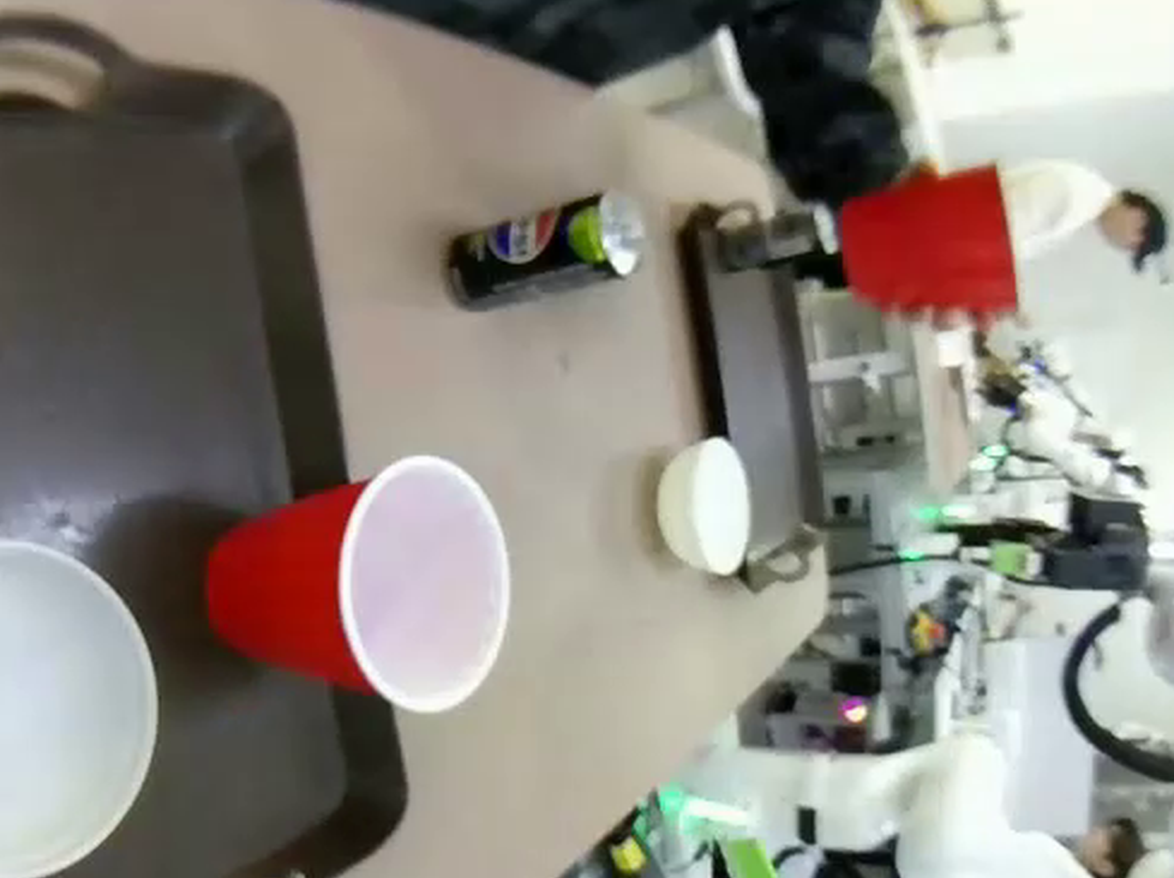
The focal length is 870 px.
The white bowl at pixel (1, 687): which way does the red cup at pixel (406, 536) have to move to get there, right or left?
left
Does the red cup measure more than 50 mm in width?
yes
To land on the red cup, should the tray at pixel (15, 315) move up or down on screen?
down
The tray at pixel (15, 315) is fixed in place; which horizontal direction should the red cup be shifted to reach it?
left
